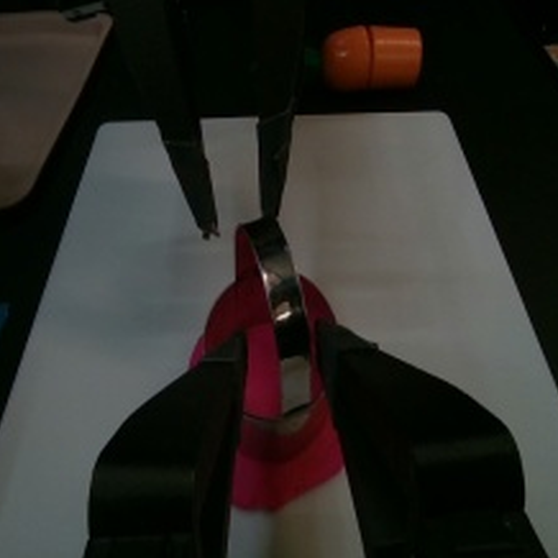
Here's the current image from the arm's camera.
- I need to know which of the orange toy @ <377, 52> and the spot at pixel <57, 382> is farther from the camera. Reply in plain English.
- In this photo, of the orange toy @ <377, 52> and the spot at pixel <57, 382>, the more distant one is the orange toy @ <377, 52>.
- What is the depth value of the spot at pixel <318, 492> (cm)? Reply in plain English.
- The range from the camera to the spot at pixel <318, 492> is 17.0 centimeters.
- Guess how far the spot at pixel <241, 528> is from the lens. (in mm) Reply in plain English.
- The distance from the camera to the spot at pixel <241, 528> is 163 millimeters.
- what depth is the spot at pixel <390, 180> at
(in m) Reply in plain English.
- The camera is separated from the spot at pixel <390, 180> by 0.271 meters.
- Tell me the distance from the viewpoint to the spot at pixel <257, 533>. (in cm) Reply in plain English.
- The spot at pixel <257, 533> has a depth from the camera of 16.2 centimeters.
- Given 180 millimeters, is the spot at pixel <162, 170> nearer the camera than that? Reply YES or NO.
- NO
